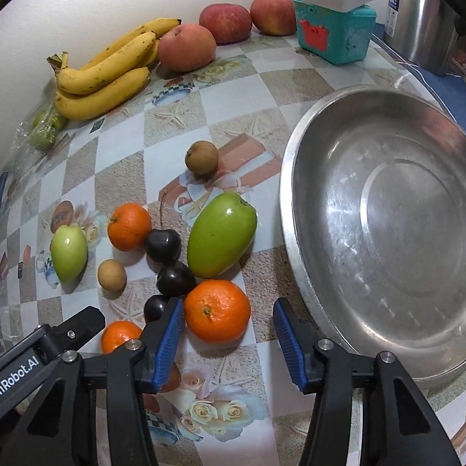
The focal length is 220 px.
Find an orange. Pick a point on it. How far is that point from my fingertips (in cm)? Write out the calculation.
Where the fingertips would meet: at (228, 307), depth ≈ 12.9 cm
Orange: at (216, 308), depth ≈ 11.8 cm
Forward = object depth − fingertip depth = 11.8 − 12.9 = -1.1 cm
Right of the fingertips ≈ -0.7 cm
Down from the fingertips ≈ -0.3 cm
Straight-line distance = √(forward² + right² + down²) = √((-1.1)² + (-0.7)² + (-0.3)²) = 1.3 cm
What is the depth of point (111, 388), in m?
0.05
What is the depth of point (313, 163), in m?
0.14
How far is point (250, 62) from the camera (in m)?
0.19
